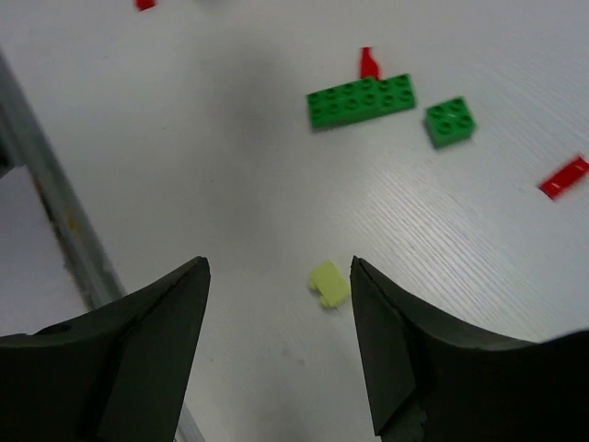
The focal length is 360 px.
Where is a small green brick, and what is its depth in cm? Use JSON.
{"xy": [451, 124], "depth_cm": 29.4}
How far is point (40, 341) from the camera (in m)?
0.065
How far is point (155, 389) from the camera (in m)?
0.096
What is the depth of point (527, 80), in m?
0.306
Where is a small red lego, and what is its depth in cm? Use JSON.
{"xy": [567, 177], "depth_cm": 27.4}
